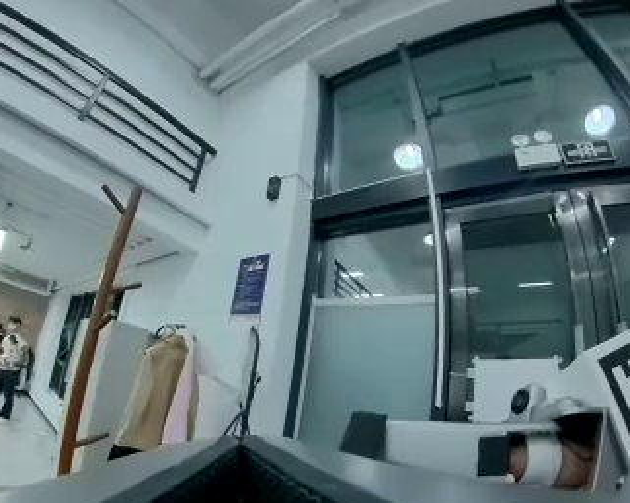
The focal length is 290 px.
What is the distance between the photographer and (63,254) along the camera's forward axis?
361.2 centimetres

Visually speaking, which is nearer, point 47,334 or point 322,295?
point 322,295

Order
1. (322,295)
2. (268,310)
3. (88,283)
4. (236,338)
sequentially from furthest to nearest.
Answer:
(88,283) → (322,295) → (268,310) → (236,338)

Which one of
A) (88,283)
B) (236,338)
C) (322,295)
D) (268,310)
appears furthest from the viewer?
(88,283)

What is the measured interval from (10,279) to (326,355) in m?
6.58

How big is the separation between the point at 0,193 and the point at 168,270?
2.17 m

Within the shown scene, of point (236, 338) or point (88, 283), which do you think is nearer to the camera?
point (236, 338)

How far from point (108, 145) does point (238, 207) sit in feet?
4.09

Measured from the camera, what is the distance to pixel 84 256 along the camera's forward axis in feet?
12.21

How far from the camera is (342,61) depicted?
3225 mm

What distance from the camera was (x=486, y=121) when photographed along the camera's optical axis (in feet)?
7.37

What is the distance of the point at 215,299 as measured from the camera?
2.29m

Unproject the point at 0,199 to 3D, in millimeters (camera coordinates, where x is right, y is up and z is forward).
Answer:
(-3471, 760, 2185)

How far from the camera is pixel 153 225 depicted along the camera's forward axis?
231.8 centimetres

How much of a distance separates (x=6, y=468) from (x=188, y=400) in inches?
105.21

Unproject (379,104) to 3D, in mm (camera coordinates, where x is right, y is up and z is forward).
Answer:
(679, 1466, 2936)

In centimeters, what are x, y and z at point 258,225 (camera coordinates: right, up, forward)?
(-45.6, 22.3, 240.8)

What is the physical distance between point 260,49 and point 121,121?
187.3 centimetres

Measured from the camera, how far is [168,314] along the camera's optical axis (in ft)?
8.33

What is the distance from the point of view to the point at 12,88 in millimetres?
1293

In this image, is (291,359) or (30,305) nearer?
(291,359)

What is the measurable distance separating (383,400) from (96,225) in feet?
11.36

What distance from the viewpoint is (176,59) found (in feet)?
10.62
